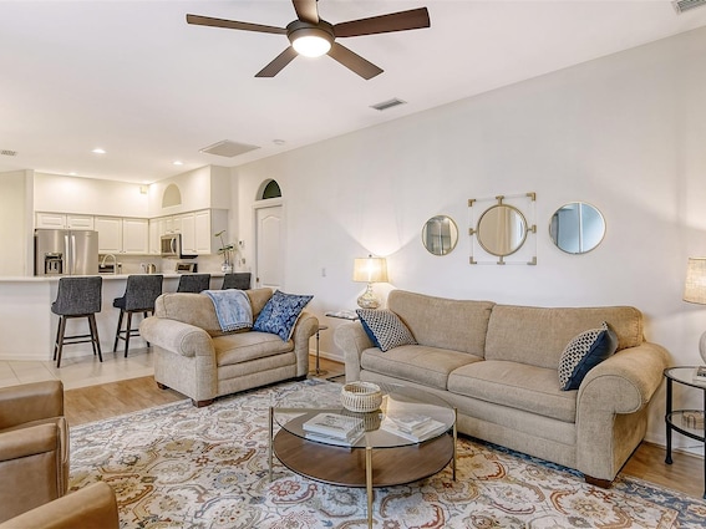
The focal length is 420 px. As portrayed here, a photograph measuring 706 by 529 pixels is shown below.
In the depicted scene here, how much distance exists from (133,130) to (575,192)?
4.59 meters

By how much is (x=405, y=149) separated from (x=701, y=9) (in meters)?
2.43

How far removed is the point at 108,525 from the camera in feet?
4.02

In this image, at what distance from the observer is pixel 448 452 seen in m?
2.24

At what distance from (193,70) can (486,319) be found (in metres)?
3.09

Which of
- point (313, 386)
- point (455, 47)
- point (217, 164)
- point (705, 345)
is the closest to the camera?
point (705, 345)

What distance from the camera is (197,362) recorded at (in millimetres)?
3450

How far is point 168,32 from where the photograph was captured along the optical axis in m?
2.74

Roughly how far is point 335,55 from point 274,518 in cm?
253

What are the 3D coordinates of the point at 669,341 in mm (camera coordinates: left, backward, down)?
(-2145, -2956, 524)

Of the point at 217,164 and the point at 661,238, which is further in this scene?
the point at 217,164

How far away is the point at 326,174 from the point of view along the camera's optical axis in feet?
17.4

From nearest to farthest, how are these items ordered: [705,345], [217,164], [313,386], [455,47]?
[705,345], [455,47], [313,386], [217,164]

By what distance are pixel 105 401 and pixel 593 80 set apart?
477cm

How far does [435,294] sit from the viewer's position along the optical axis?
13.9ft

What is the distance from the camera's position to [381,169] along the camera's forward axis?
470 centimetres

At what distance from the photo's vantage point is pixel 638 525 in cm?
206

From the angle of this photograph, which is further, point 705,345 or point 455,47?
point 455,47

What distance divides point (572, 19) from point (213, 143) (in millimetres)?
4166

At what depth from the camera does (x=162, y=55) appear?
3026 mm

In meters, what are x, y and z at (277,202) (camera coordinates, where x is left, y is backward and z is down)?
(1.09, -6.02, -0.89)

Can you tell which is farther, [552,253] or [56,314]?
[56,314]

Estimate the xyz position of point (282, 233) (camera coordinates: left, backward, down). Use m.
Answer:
(1.00, -5.92, -0.44)
